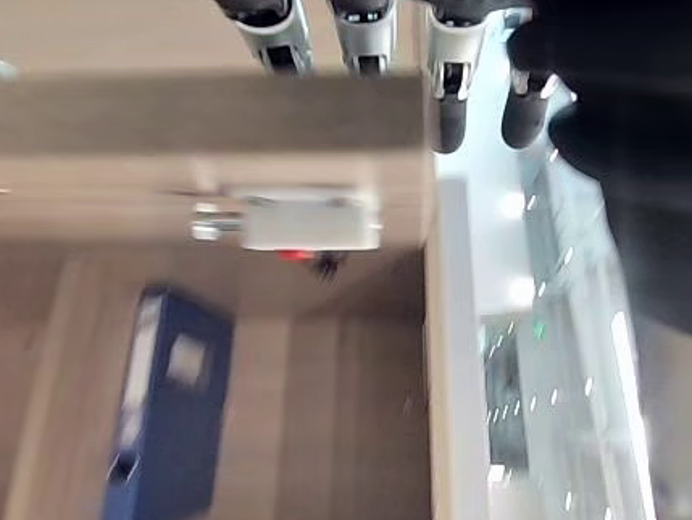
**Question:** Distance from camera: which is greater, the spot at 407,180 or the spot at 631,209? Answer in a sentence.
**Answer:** Of the pair the spot at 407,180 and the spot at 631,209, the one farther out is the spot at 407,180.

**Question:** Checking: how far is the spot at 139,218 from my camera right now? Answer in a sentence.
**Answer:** The image puts the spot at 139,218 at a depth of 16.2 centimeters.

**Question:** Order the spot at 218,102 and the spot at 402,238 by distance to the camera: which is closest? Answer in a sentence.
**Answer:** Of the spot at 402,238 and the spot at 218,102, the one nearer the lens is the spot at 218,102.

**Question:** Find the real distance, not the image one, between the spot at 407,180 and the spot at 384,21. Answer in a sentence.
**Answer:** The spot at 384,21 lies at a distance from the spot at 407,180 of about 3.8 centimeters.

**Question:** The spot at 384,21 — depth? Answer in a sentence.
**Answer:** Looking through the camera, the spot at 384,21 is about 11.9 centimeters away.

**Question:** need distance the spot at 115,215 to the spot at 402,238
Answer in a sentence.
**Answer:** A string stretched from the spot at 115,215 to the spot at 402,238 would measure 8.9 centimeters.

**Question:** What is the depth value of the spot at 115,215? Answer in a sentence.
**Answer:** The camera is separated from the spot at 115,215 by 16.0 centimeters.

